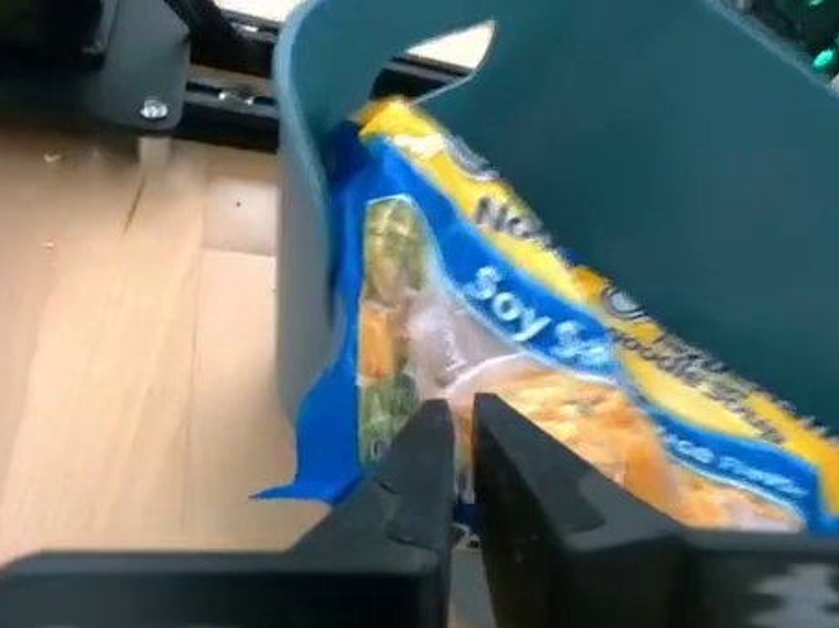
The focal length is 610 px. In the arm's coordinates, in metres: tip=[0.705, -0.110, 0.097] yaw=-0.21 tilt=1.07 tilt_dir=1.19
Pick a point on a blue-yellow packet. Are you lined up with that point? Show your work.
Blue-yellow packet: pixel (545, 373)
Where the gripper would land if lowered straight down: (336, 587)
Gap right in the image: about 0.022 m
Gap up in the image: about 0.019 m
Image right, in the arm's axes = (cos(yaw), sin(yaw)) = (cos(-0.21), sin(-0.21)) = (0.978, -0.208)
Image up, in the arm's axes = (-sin(yaw), cos(yaw)) = (0.208, 0.978)
Move = gap right * image right + gap up * image up = 0.022 * (0.978, -0.208) + 0.019 * (0.208, 0.978) = (0.025, 0.014) m
Target = tip + move = (0.705, -0.110) + (0.025, 0.014) = (0.730, -0.096) m
Length of the move = sqrt(0.025^2 + 0.014^2) = 0.029 m
Lined up (within 0.02 m)? 0.029 >= 0.02, so no
